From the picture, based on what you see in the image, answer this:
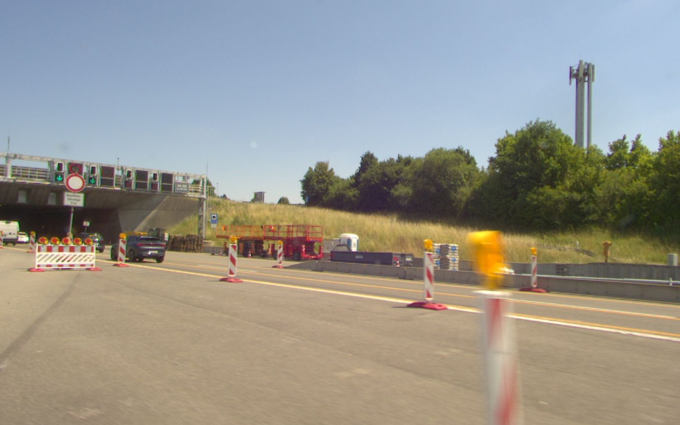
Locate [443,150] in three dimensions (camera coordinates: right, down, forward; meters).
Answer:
(14.23, -8.18, 65.40)

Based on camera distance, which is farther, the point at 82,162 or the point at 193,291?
the point at 82,162

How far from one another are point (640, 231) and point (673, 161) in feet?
22.6

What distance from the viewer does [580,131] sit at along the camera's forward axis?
65.5m

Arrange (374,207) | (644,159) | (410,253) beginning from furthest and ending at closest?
(374,207)
(644,159)
(410,253)

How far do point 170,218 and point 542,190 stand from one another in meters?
54.3

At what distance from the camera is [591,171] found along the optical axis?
45.5 meters

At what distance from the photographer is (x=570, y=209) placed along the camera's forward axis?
45.0 metres

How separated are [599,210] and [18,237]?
60334 mm

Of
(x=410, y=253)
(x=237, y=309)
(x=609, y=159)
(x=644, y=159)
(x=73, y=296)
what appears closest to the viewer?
(x=237, y=309)

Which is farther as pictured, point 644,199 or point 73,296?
point 644,199

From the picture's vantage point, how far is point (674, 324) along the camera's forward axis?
10011 mm

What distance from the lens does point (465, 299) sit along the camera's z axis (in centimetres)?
1367

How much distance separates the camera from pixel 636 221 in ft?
132

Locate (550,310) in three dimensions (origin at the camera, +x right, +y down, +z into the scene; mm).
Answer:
(5299, 2360, 11883)

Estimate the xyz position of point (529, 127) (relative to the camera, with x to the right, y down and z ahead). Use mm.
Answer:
(20192, -8740, 50638)

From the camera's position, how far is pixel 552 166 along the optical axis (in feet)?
155

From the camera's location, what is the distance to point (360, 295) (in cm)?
1361

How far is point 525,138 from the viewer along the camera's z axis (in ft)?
164

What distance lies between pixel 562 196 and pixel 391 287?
3517 cm

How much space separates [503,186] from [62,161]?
47.2 m

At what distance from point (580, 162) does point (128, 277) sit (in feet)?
155

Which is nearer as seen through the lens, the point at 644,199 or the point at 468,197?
the point at 644,199
